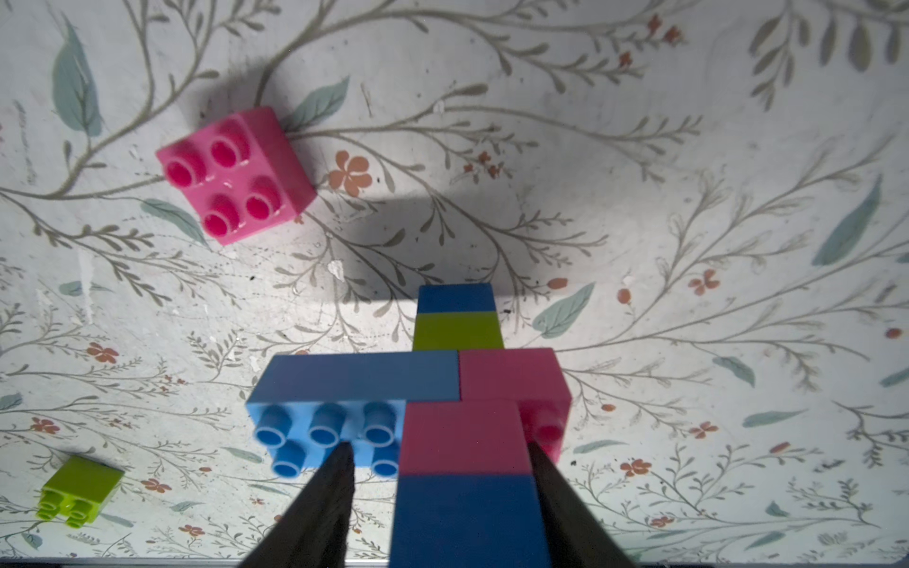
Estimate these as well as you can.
Query: Under the rule 'ignore the loose pink brick located at [235, 175] unless it is the nearer of it and the lime green brick located at [78, 487] to the lens', is the loose pink brick located at [235, 175] ignored?
(1) yes
(2) no
Result: 2
Query: Suppose a check flags an error unless the loose pink brick located at [235, 175] sits left of the gripper from the camera's view. Would the check pass?
(1) no
(2) yes
Result: 2
Query: Is this statement false or true: the lime green brick located at [78, 487] is not to the left of the loose pink brick located at [235, 175]?
(1) true
(2) false
Result: 2
